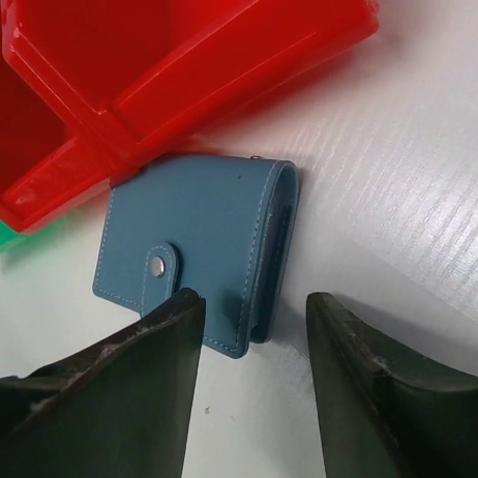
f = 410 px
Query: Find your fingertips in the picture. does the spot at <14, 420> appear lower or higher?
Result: lower
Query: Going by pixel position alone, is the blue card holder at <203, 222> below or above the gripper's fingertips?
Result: above
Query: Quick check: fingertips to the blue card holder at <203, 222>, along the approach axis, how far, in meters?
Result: ~0.03 metres
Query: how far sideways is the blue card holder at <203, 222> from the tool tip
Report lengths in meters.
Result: 0.02 metres to the left
